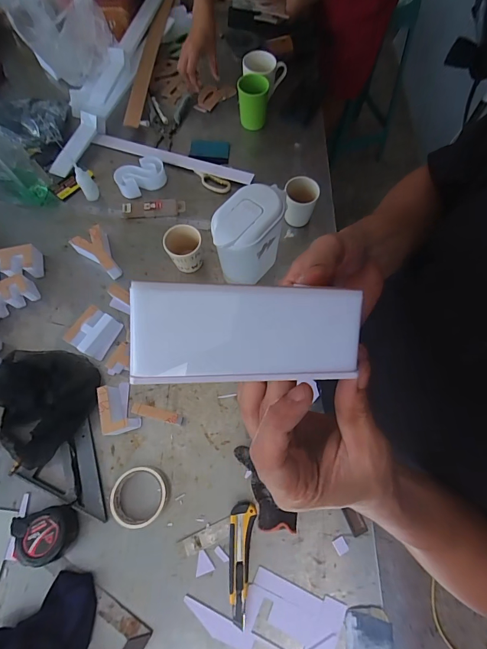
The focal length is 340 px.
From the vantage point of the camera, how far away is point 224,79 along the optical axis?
3.428 ft

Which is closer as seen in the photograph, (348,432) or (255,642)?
(348,432)

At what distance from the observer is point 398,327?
0.309 m

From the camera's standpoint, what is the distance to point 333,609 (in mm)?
552

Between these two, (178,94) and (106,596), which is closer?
(106,596)

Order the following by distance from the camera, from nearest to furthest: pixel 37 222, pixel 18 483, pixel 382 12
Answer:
pixel 18 483
pixel 37 222
pixel 382 12

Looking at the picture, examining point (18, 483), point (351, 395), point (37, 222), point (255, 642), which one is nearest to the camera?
point (351, 395)

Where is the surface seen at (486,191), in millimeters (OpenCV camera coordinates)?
(205, -113, 274)

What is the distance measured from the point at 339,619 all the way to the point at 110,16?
147.6 cm

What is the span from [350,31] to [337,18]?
72mm

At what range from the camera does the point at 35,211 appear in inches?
32.57

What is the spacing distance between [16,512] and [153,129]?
884 millimetres

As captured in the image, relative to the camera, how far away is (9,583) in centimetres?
58.5

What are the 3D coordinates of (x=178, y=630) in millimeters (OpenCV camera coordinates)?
(-97, 467, 549)

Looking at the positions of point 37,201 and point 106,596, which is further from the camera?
point 37,201

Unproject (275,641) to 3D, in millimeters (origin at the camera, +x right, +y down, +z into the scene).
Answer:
(51, 484, 542)

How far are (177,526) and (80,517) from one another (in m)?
0.162

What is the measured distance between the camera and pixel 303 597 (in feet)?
1.835

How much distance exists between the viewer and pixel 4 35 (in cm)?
107.3

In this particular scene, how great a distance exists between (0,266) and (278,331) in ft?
2.523

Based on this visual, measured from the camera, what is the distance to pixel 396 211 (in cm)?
34.1

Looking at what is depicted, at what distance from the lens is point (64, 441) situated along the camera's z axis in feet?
2.052

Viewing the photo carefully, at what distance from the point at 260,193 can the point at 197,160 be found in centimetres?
33.3
